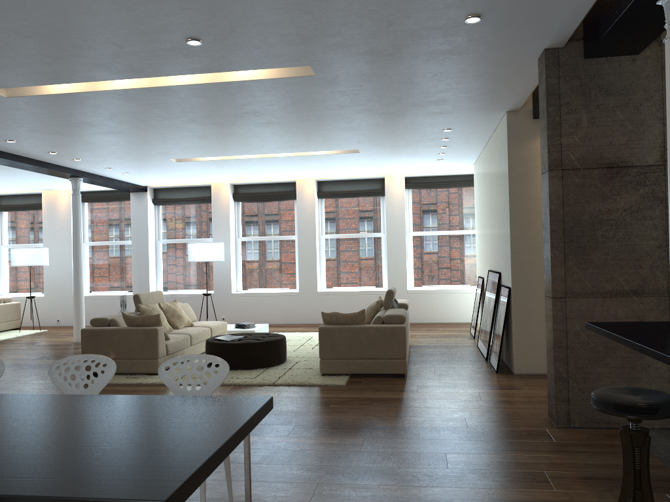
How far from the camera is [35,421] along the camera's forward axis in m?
2.45

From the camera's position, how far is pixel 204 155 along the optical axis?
8941mm

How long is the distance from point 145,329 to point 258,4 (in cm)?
453

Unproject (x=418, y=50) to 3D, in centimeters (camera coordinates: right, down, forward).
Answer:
(65, -158, 455)

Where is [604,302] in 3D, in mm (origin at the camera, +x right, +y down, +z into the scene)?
(2094, 400, 4514)

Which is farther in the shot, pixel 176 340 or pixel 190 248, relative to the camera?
pixel 190 248

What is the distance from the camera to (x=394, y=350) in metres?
6.55

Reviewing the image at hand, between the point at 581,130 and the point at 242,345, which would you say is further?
the point at 242,345

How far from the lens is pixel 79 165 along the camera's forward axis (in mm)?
9487

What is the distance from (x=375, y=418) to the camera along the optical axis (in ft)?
16.2

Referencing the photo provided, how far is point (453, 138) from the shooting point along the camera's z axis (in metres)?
8.12

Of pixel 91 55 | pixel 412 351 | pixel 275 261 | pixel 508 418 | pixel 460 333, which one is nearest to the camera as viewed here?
pixel 91 55

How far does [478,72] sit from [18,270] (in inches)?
472

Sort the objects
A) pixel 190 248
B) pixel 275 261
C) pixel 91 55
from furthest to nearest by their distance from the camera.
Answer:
1. pixel 275 261
2. pixel 190 248
3. pixel 91 55

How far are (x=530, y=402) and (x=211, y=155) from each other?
19.3 ft

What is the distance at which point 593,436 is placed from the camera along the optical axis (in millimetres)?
4332

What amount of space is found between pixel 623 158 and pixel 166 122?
189 inches

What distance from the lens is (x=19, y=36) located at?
407 cm

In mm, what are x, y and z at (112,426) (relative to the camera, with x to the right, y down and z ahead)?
(-895, 708, 2338)

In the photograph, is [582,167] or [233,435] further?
[582,167]

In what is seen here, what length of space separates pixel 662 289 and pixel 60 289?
11990mm

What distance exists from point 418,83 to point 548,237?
1915 mm

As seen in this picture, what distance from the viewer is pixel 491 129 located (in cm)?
753
